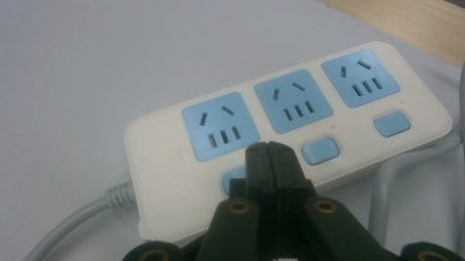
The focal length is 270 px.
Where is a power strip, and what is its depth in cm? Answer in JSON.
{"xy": [347, 106], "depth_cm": 14.2}
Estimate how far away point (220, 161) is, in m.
0.132
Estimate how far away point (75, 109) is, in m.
0.186
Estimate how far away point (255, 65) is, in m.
0.196
